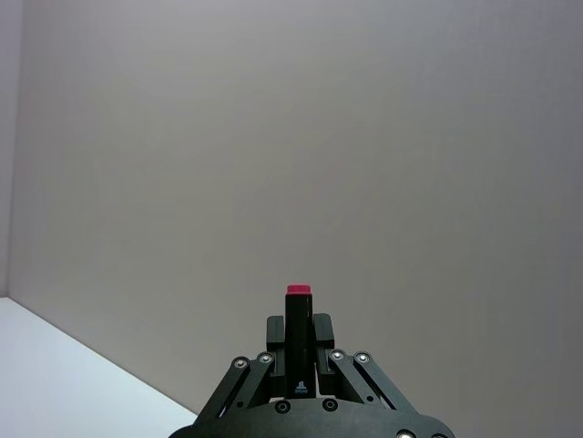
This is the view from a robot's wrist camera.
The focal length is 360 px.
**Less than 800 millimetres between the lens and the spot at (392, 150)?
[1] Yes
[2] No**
1

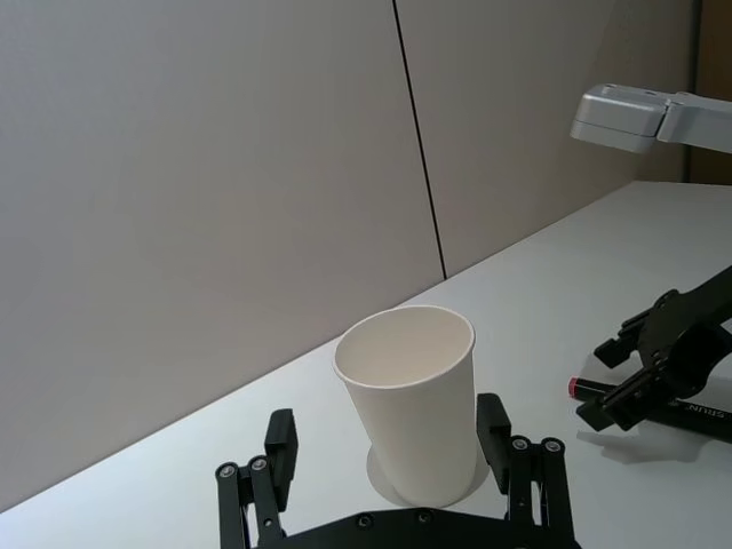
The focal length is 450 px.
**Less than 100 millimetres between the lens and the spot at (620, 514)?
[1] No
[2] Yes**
1

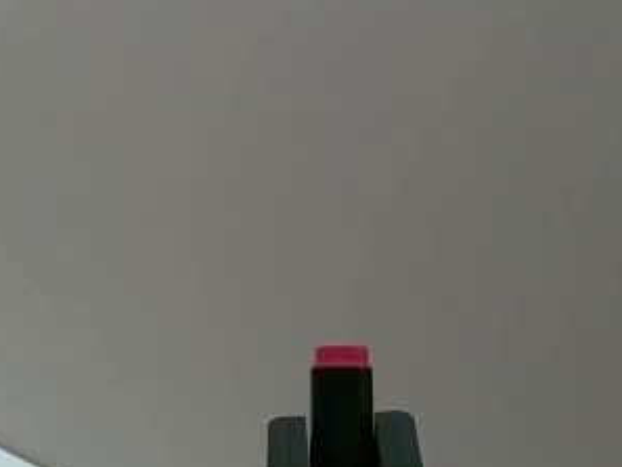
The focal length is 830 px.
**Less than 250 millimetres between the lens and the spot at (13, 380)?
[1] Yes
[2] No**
2

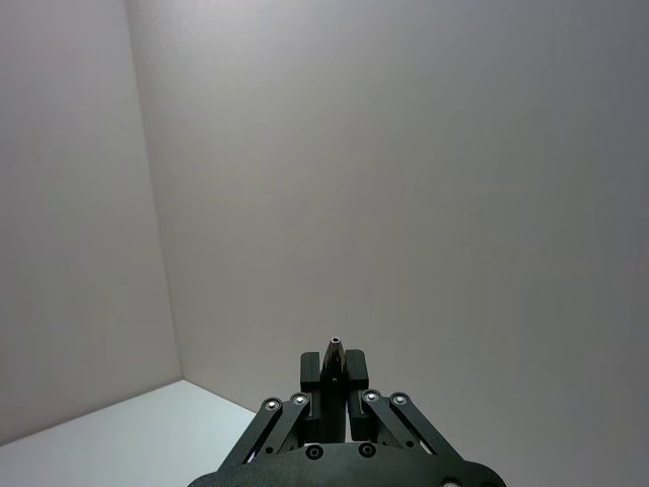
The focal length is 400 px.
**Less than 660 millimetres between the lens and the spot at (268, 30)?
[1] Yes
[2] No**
1

